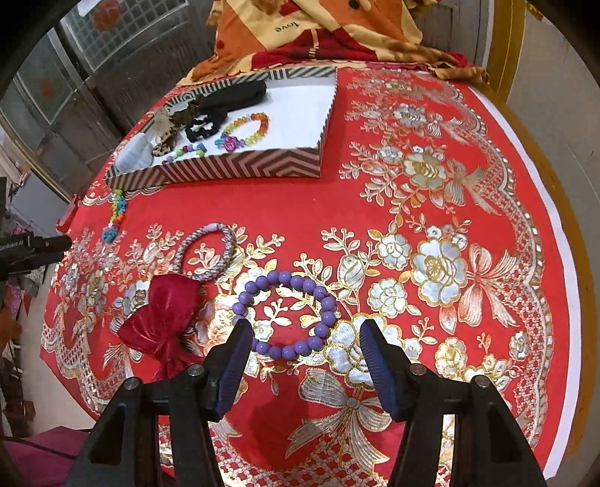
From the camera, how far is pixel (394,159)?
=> 0.203 m.
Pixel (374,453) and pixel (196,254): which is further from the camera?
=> Pixel (196,254).
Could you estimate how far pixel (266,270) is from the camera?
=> 0.176 m.
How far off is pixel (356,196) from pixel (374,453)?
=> 0.202 m.
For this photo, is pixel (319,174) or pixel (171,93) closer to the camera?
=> Pixel (319,174).
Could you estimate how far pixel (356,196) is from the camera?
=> 0.191 m.
